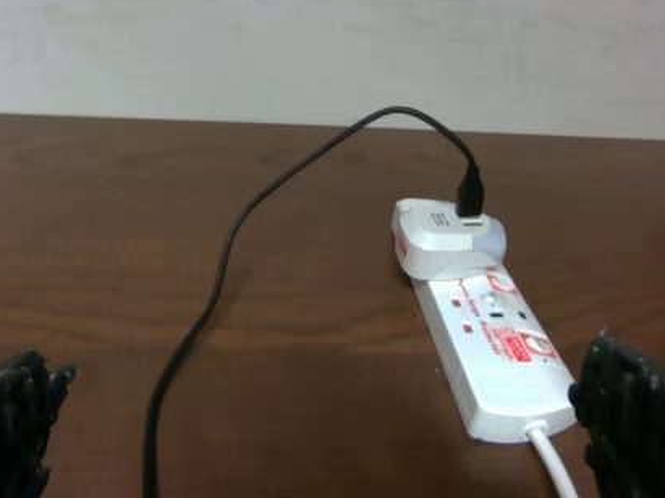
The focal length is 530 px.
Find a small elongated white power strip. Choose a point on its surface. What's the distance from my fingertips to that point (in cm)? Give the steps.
Where the fingertips would meet: at (299, 397), depth ≈ 9.5 cm
Small elongated white power strip: at (508, 375), depth ≈ 28.1 cm
Forward = object depth - fingertip depth = 28.1 - 9.5 = 18.6 cm
Right of the fingertips ≈ 11.2 cm
Down from the fingertips ≈ 5.7 cm
Straight-line distance = √(forward² + right² + down²) = √(18.6² + 11.2² + 5.7²) = 22.4 cm
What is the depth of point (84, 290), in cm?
35.8
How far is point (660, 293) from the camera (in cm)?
39.1
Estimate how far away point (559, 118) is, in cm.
63.5
